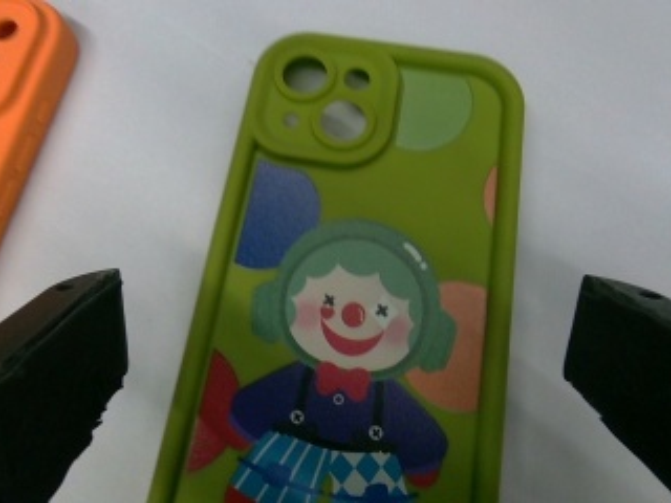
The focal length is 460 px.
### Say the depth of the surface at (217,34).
146 mm

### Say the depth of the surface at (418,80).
129 mm

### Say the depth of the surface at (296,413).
105 mm

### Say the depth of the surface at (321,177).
121 mm

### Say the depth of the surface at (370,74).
128 mm

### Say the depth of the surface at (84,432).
64 mm

